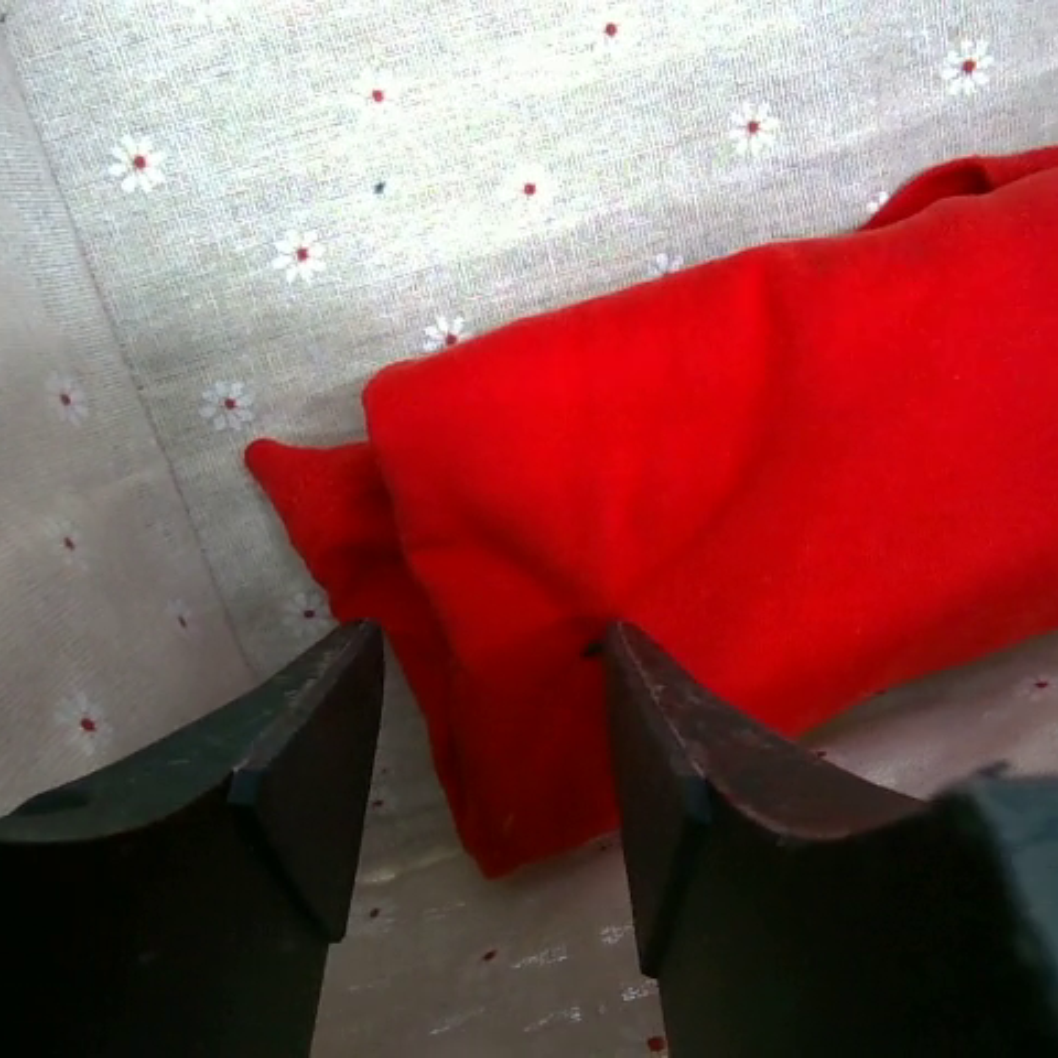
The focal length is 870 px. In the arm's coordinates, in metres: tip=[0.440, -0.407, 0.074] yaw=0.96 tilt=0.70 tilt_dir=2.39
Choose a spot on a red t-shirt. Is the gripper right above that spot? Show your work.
Red t-shirt: pixel (829, 419)
Going straight down, the gripper lands at: (490, 635)
Error right in the picture ~ 0.053 m
Error up in the picture ~ 0.037 m
Picture right, in the arm's axes = (cos(yaw), sin(yaw)) = (cos(0.96), sin(0.96)) = (0.574, 0.819)
Picture up, in the arm's axes = (-sin(yaw), cos(yaw)) = (-0.819, 0.574)
Move = error right * picture right + error up * picture up = 0.053 * (0.574, 0.819) + 0.037 * (-0.819, 0.574) = (0.000, 0.065) m
Goal = tip + move = (0.440, -0.407) + (0.000, 0.065) = (0.440, -0.342) m
Distance to move = sqrt(0.000**2 + 0.065**2) = 0.065 m
Lined up (within 0.02 m)? 0.065 >= 0.02, so no
